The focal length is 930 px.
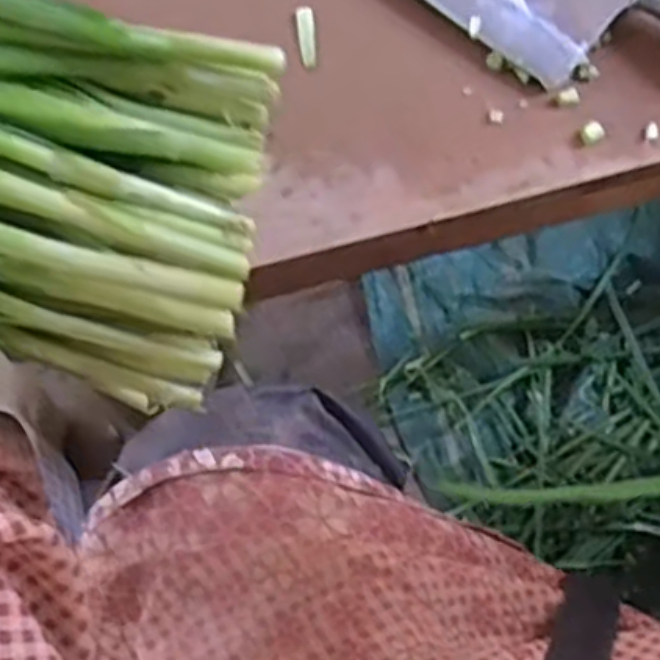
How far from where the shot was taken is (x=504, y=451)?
2.631 ft

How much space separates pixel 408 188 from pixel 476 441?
366 millimetres

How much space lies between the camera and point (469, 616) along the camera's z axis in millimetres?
442

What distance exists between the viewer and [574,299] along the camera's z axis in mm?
852

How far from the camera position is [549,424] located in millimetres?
797

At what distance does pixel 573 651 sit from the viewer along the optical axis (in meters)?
0.43

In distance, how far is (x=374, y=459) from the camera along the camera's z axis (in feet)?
1.66

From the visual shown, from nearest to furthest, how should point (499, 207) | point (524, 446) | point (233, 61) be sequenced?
point (233, 61)
point (499, 207)
point (524, 446)

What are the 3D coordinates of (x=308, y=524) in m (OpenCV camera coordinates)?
(-0.010, 0.093, 0.429)

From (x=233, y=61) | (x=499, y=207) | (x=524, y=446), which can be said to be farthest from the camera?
(x=524, y=446)

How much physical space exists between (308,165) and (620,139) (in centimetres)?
16.3

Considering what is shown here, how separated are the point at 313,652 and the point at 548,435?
439 mm

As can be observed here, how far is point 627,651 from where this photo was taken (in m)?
0.43

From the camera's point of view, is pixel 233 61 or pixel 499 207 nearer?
pixel 233 61

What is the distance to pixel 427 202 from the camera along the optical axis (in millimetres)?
490

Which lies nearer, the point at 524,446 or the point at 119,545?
the point at 119,545

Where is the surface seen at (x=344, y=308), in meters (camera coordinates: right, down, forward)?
(0.016, -0.017, 0.905)

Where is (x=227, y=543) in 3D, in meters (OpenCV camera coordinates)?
(-0.046, 0.098, 0.413)

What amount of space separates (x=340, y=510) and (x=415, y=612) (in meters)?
0.06

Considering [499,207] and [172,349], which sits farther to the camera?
[499,207]

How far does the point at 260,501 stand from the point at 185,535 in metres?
0.04

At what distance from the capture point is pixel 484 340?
0.87 meters

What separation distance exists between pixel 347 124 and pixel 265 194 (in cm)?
6.2
